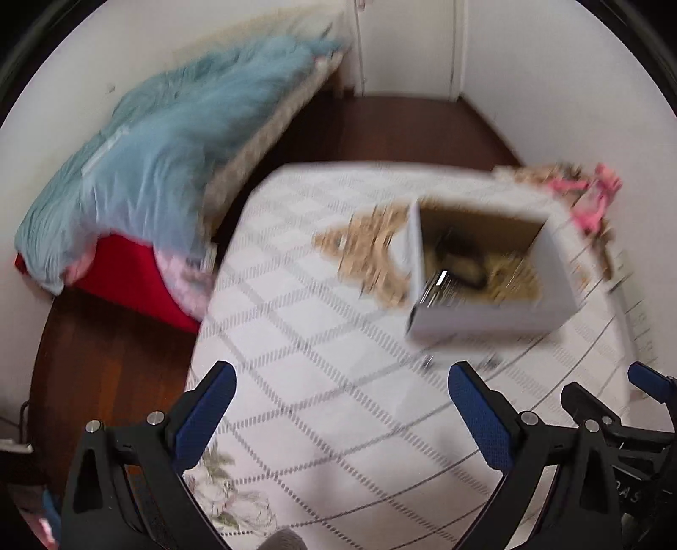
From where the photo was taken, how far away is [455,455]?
18.1cm

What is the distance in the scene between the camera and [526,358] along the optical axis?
0.217m

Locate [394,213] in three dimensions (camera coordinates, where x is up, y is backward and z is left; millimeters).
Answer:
(100, -340, -75)

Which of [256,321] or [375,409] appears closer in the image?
[375,409]

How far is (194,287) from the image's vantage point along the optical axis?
413 millimetres

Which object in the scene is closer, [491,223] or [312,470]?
[312,470]

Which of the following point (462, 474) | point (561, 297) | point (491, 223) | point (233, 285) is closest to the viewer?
point (462, 474)

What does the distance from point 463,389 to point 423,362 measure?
14.7 centimetres

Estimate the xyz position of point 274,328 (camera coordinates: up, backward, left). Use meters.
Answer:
(-0.043, -0.267, 0.070)

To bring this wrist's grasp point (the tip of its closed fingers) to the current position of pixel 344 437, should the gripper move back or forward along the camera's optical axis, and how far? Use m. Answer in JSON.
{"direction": "forward", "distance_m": 0.072}

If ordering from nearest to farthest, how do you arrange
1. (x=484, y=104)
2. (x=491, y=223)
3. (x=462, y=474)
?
(x=462, y=474), (x=491, y=223), (x=484, y=104)

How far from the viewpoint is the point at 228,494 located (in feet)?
0.567

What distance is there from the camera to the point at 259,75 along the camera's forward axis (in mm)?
568

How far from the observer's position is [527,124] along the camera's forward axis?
858 mm

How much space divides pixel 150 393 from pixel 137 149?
784mm

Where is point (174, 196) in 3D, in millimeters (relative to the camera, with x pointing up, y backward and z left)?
(135, -309, 244)

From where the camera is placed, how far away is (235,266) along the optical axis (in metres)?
0.317

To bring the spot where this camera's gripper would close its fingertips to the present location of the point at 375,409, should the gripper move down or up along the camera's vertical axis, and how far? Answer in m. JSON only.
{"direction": "down", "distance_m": 0.075}

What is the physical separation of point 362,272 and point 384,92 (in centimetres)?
227.9

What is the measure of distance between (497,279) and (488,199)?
160 mm

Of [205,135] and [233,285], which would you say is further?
[205,135]

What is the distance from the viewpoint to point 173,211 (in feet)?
1.021

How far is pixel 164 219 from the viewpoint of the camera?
12.12 inches

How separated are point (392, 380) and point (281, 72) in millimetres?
911

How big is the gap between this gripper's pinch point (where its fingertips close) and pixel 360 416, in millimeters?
116

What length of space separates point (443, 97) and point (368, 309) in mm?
2411

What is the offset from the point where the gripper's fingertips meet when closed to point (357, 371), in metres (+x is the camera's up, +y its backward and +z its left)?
(-0.044, -0.104, -0.016)
